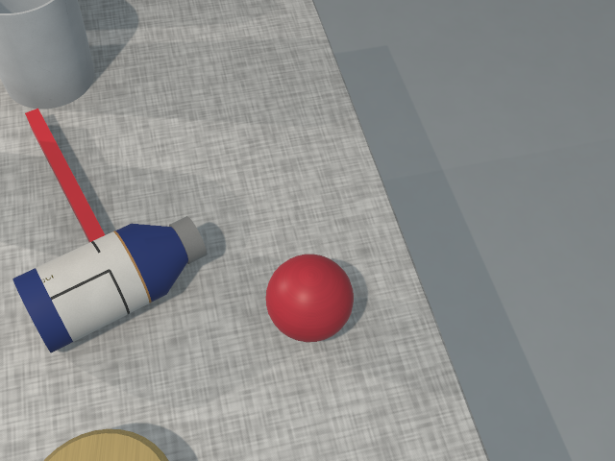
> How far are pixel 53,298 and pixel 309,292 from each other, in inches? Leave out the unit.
6.1
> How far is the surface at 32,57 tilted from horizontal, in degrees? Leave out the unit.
89
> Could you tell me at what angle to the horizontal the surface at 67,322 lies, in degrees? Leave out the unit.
63
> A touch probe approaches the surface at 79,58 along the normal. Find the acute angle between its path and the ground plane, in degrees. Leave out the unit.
2
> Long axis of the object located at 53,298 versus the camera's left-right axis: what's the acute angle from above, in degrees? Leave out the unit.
32
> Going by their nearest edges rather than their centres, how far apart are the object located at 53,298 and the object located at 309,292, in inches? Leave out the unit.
2.0
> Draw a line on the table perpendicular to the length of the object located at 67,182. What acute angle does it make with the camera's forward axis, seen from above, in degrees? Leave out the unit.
59
